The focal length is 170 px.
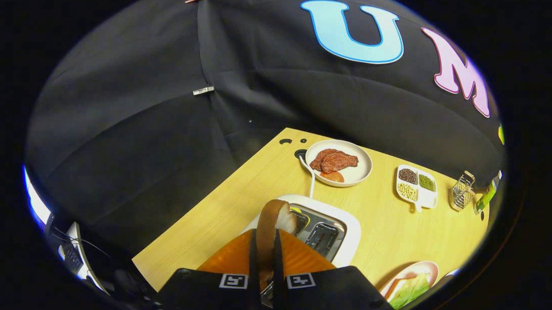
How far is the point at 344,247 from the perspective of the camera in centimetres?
13.5

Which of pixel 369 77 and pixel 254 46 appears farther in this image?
pixel 254 46

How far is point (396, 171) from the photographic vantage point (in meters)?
0.44

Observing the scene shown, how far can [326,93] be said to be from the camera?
0.56 m

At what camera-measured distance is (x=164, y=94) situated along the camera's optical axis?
540mm

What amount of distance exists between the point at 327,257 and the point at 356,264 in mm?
197

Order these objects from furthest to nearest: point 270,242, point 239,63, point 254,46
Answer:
point 239,63 → point 254,46 → point 270,242

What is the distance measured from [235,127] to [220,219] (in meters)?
0.65

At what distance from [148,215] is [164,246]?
1.352ft

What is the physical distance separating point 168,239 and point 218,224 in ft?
0.49

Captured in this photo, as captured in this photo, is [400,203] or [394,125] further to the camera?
[394,125]

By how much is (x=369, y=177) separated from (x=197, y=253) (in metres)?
0.52

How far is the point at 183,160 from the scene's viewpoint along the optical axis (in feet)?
2.30

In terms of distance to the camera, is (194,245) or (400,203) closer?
(194,245)

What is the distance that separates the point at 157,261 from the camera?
23.5 cm

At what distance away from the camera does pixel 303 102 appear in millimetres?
648

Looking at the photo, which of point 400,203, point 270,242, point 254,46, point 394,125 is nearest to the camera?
point 270,242

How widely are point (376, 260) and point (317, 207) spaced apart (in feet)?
0.79

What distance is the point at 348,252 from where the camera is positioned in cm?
12.9

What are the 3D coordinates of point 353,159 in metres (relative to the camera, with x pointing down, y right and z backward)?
(0.014, 0.245, -0.482)

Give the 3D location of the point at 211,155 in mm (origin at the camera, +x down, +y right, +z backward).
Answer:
(1, -347, -844)

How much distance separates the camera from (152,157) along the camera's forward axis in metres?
0.56

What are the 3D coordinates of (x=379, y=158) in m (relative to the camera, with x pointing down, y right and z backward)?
(0.009, 0.367, -0.506)
